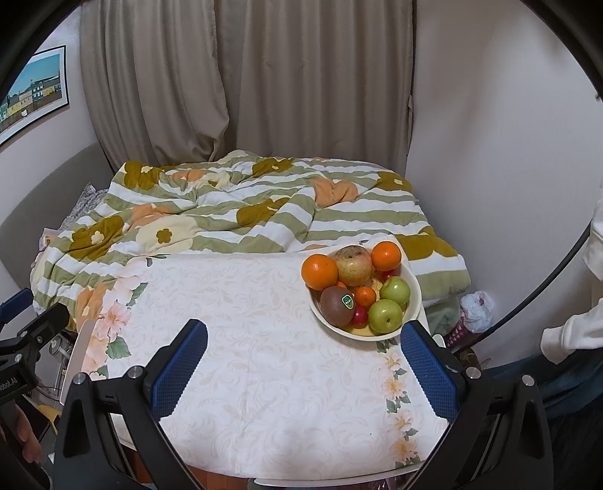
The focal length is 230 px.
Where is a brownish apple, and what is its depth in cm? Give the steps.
Location: (352, 265)
Endpoints: (346, 246), (361, 285)
Size in the image = √((361 - 346)² + (285 - 246)²) = 42 px
Actual size ≈ 7.0 cm
Depth = focal length × actual size / size in the image = 230 × 7.0 / 42 = 38.3 cm
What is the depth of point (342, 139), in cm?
133.3
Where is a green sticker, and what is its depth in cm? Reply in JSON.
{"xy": [348, 302], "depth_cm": 32.3}
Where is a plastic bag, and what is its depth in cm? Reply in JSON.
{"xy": [476, 307], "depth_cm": 64.4}
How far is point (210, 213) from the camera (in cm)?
88.8
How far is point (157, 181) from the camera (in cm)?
95.0
